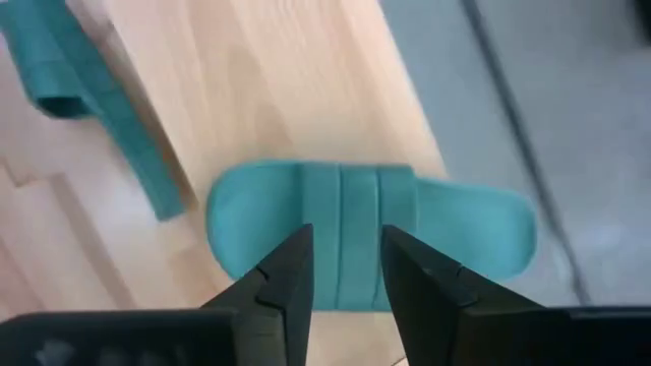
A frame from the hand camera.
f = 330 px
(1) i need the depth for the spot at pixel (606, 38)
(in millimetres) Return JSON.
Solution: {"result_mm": 1636}
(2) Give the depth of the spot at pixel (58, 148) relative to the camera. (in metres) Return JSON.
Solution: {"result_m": 0.328}
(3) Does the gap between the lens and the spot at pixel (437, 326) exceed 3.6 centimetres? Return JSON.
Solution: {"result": true}
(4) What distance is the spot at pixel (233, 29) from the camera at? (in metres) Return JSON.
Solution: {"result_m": 0.241}
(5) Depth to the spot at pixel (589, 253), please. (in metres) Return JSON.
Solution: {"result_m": 1.574}
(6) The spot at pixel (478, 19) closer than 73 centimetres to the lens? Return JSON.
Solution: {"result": false}
